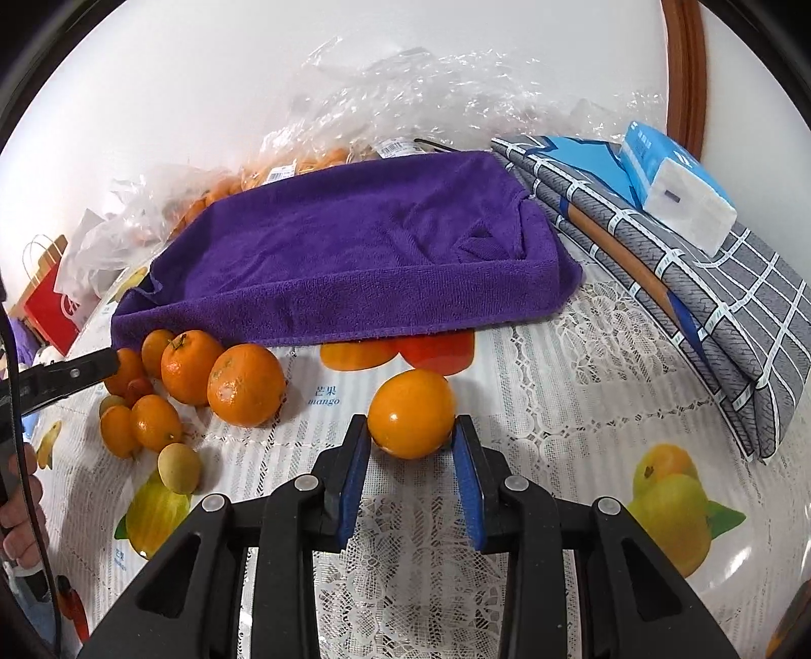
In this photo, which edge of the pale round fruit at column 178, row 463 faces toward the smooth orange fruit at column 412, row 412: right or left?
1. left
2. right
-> 2
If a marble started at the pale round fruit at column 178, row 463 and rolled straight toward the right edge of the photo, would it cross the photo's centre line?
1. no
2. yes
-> 2
